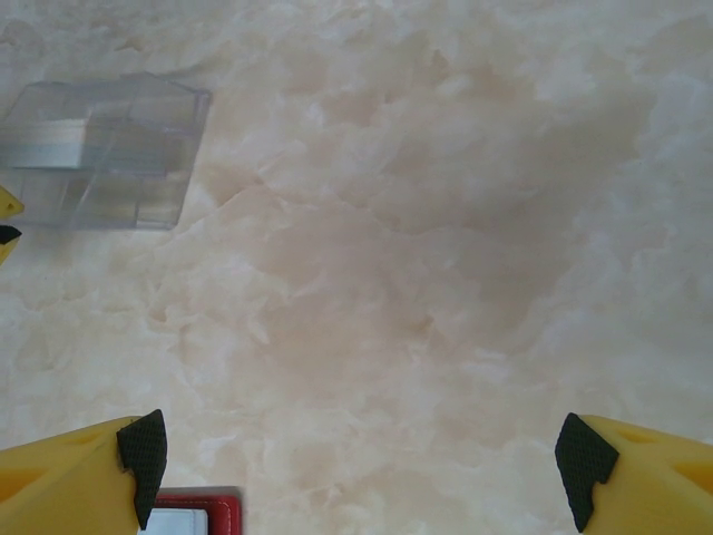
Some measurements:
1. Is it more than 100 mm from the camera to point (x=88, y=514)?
nope
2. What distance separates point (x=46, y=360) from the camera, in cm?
27.5 cm
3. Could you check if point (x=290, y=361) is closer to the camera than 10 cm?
nope
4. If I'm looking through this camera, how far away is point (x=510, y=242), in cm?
20.4 cm
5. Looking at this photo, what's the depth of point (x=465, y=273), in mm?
206 mm
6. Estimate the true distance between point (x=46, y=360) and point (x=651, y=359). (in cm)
33.1 cm
